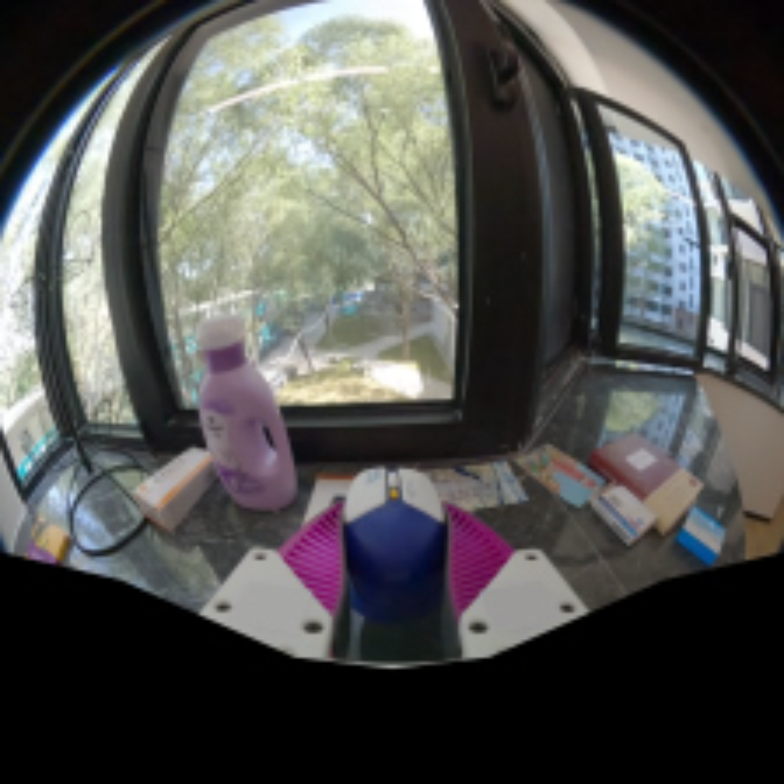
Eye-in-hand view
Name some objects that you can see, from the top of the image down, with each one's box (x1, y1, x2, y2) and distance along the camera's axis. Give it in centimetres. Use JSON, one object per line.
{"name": "purple detergent bottle", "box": [200, 315, 298, 511], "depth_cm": 34.3}
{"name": "dark red box", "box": [588, 434, 679, 500], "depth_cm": 36.4}
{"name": "white small box", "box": [133, 448, 217, 532], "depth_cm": 33.7}
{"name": "white small box", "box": [588, 486, 658, 546], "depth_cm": 31.5}

